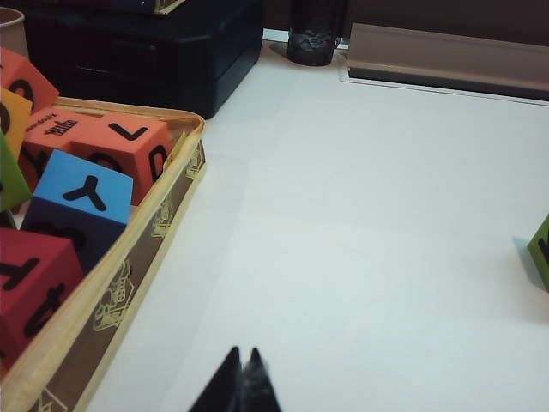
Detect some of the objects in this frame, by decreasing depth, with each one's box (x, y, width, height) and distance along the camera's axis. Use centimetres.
black cup: [287, 0, 60, 66]; 58.6 cm
black case: [0, 0, 262, 118]; 38.9 cm
white cup: [0, 7, 28, 51]; 36.2 cm
orange letter cube: [0, 47, 59, 66]; 30.5 cm
orange letter cube: [19, 107, 78, 84]; 29.5 cm
orange letter cube: [73, 113, 99, 92]; 28.5 cm
orange letter cube: [0, 88, 32, 71]; 25.2 cm
blue letter cube: [21, 150, 112, 124]; 22.4 cm
red letter cube: [0, 227, 83, 140]; 18.7 cm
cardboard box tray: [0, 98, 206, 314]; 17.0 cm

